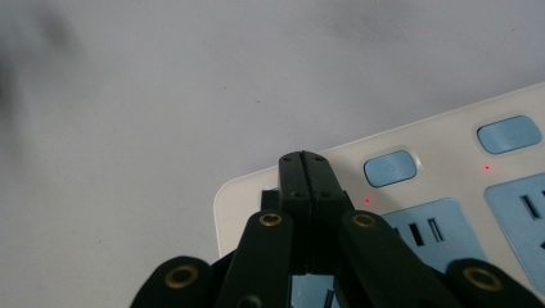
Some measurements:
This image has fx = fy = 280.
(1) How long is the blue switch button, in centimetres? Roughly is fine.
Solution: 2 cm
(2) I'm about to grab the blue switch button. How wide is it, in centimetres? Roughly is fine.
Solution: 1 cm
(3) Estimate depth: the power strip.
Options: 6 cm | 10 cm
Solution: 10 cm
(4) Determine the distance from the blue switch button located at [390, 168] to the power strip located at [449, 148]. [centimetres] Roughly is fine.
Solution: 2 cm
